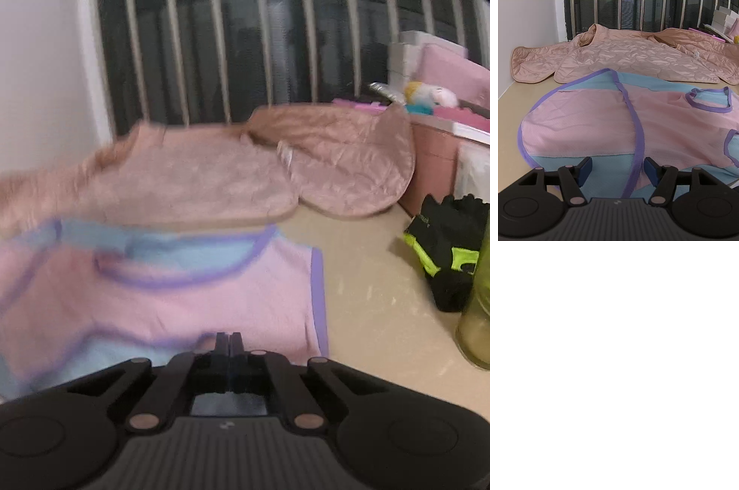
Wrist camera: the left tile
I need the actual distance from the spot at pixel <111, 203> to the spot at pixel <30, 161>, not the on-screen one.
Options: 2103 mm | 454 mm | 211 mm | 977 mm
454 mm
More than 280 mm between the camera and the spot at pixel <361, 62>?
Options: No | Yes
Yes
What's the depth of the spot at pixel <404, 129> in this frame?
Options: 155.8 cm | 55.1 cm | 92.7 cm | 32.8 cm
32.8 cm
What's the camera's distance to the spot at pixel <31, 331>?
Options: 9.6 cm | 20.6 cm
20.6 cm
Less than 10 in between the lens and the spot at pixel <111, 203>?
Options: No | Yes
No
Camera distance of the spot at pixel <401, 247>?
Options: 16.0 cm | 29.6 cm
29.6 cm
